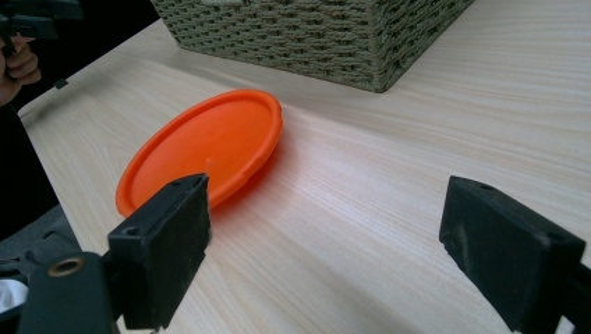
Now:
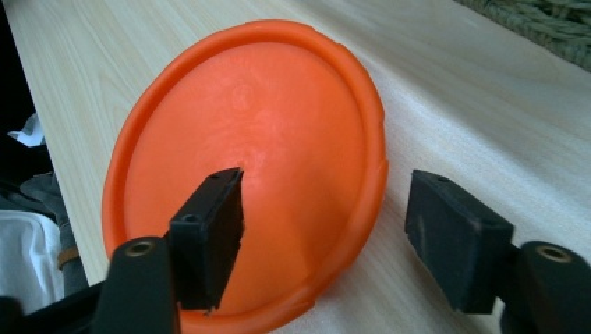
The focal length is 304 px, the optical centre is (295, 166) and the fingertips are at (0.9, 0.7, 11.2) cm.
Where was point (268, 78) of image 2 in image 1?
[229, 119]
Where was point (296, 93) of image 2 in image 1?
[245, 122]
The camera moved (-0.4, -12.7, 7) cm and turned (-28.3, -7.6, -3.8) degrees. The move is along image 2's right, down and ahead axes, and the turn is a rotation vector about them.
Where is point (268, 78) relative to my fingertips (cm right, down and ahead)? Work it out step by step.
Match in image 1: (229, 119)
Lens distortion: small
With the camera's turn undone = (229, 119) rotated by (28.3, 7.6, 3.8) degrees = (270, -65)
Disparity in y = -65 - 78 = -143 px
Pixels from centre = -65 - 166 = -231 px
Depth = (focal length · move down - pixels from centre · move ahead) / disparity = (304 · (-12.7) - (-231) · 7) / (-143) = (-3860.8 - (-1617)) / (-143) = -2243.8 / (-143) = 15.7 cm
Right of the camera = (x - centre x) · depth / focal length = (268 - 295) · 15.7 / 304 = -1.4 cm
Down from the camera = (y - centre y) · depth / focal length = (78 - 166) · 15.7 / 304 = -4.5 cm
From the fingertips = (right, down, depth) - fingertips = (-1.4, -4.5, 15.7) - (0.9, 0.7, 11.2) = (-2.3, -5.2, 4.5) cm
Is that point where the fingertips would close? no
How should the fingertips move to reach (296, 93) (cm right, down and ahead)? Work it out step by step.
Match in image 1: (245, 122)
Lens distortion: small
With the camera's turn undone = (245, 122) rotated by (28.3, 7.6, 3.8) degrees = (289, -60)
Disparity in y = -60 - 93 = -153 px
Pixels from centre = -60 - 166 = -226 px
Depth = (focal length · move down - pixels from centre · move ahead) / disparity = (304 · (-12.7) - (-226) · 7) / (-153) = (-3860.8 - (-1582)) / (-153) = -2278.8 / (-153) = 14.9 cm
Right of the camera = (x - centre x) · depth / focal length = (296 - 295) · 14.9 / 304 = 0.0 cm
Down from the camera = (y - centre y) · depth / focal length = (93 - 166) · 14.9 / 304 = -3.6 cm
From the fingertips = (right, down, depth) - fingertips = (0.0, -3.6, 14.9) - (0.9, 0.7, 11.2) = (-0.9, -4.3, 3.7) cm
Is that point where the fingertips would close? no
